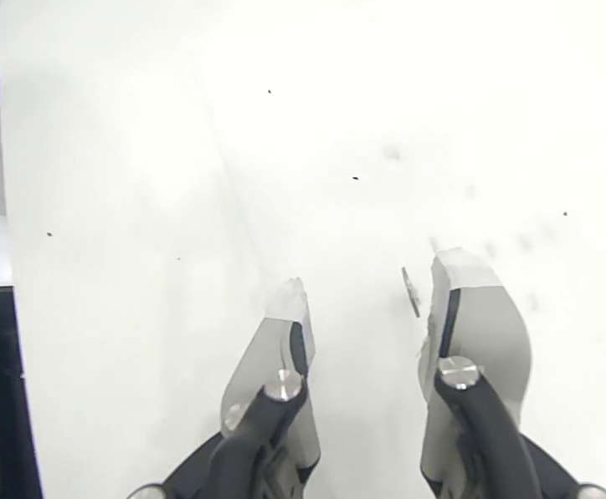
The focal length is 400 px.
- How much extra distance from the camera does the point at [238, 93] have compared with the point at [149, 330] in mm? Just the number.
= 41
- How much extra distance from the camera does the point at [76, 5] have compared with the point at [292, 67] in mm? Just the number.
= 34
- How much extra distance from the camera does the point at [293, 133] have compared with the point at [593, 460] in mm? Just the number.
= 70
